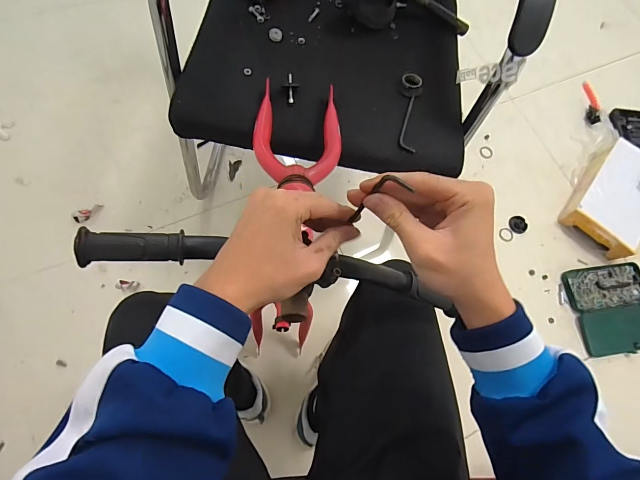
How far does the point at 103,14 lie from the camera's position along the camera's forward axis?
1.085 metres

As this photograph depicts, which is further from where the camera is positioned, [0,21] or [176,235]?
[0,21]

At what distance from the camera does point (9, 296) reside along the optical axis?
32.97 inches

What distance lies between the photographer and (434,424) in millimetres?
397

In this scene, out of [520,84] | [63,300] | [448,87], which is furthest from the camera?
[520,84]

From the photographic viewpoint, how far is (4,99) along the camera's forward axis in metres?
1.007

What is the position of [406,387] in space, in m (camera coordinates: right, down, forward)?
(0.096, 0.164, 0.408)

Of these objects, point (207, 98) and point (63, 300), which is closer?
point (207, 98)

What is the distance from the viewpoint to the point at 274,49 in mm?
613

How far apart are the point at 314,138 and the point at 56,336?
0.766m

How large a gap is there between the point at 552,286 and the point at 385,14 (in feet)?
2.820

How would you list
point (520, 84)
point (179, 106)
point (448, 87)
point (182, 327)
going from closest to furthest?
point (182, 327) → point (179, 106) → point (448, 87) → point (520, 84)

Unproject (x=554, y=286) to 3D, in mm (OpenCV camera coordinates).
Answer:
(669, 132, 1045)

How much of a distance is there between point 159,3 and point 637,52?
1.607m

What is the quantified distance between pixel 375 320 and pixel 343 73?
1.358 ft

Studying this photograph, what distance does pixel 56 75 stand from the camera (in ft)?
3.349

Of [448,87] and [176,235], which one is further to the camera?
[448,87]

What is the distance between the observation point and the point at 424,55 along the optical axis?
2.089ft

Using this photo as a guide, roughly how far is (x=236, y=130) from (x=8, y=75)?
0.930 metres

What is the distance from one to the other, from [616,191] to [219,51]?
1.148 m

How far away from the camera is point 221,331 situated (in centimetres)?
24.7

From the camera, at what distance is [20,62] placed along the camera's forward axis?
1040 millimetres

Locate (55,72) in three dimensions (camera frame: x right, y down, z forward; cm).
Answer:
(-74.2, -47.1, 102.7)
